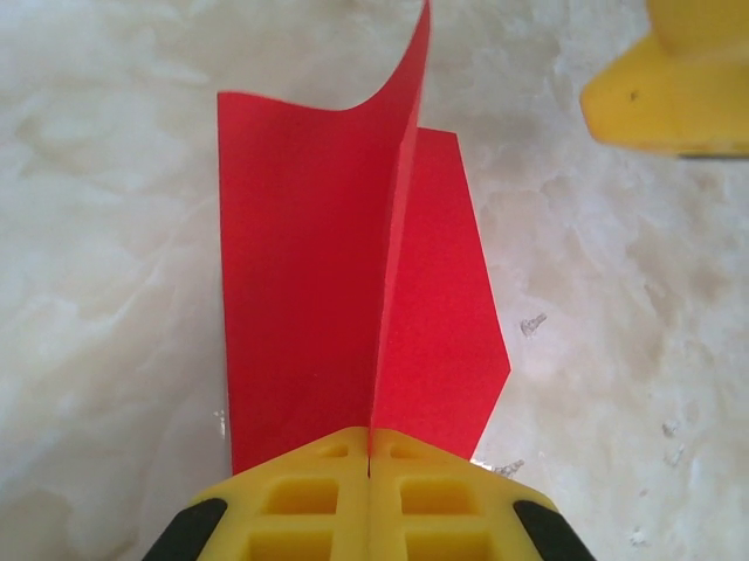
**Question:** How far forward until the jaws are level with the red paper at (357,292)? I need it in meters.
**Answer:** Roughly 0.058 meters

